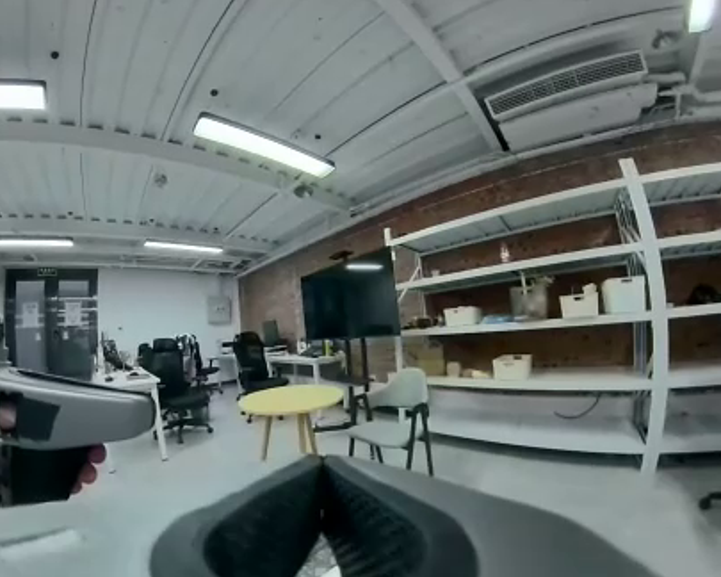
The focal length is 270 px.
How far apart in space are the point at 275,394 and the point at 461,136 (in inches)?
114.69

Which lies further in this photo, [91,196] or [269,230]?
[269,230]

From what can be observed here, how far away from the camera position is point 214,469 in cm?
171.1

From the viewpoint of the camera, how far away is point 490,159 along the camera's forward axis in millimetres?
2489

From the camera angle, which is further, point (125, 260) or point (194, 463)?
point (125, 260)

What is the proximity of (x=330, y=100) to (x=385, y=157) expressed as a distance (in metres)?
1.043

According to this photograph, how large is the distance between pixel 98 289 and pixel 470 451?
20.721ft

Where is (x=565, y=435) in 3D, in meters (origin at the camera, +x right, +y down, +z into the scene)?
(1.583, 1.038, 1.624)

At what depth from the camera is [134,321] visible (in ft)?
13.583

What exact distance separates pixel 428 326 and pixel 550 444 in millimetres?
1345

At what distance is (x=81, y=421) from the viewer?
0.077 meters

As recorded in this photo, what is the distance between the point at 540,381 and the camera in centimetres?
170.3

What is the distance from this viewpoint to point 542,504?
3.673 ft

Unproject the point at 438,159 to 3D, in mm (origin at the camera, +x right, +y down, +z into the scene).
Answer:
(912, -1483, 2986)

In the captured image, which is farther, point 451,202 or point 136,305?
point 136,305

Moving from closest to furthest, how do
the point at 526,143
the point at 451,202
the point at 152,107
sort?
the point at 152,107 → the point at 526,143 → the point at 451,202

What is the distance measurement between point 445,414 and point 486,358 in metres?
0.675

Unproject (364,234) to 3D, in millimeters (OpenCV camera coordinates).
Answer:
(55, -736, 3658)

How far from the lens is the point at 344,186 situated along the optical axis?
344.0 centimetres

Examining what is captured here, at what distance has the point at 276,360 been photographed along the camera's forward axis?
12.290 feet

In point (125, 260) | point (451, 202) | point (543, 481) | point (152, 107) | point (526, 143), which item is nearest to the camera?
point (543, 481)

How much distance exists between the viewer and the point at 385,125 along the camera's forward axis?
214.6 cm

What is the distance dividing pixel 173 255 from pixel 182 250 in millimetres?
290
